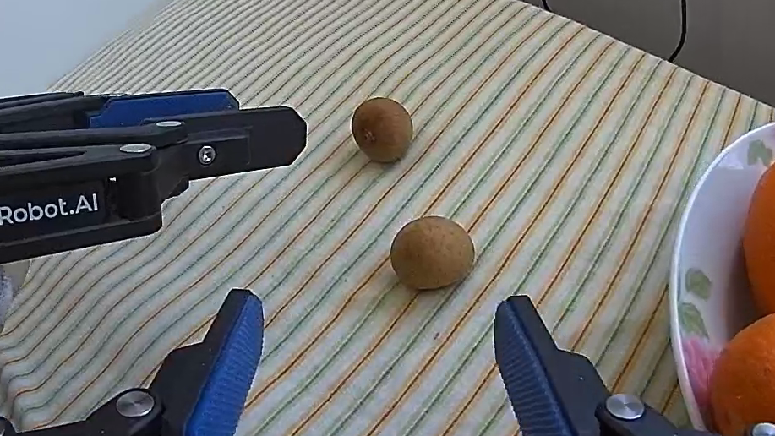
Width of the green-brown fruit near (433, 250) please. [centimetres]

About 2.8 centimeters.

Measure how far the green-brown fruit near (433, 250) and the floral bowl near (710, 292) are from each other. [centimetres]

About 9.1 centimeters.

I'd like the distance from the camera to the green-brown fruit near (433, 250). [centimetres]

About 16.8 centimeters.

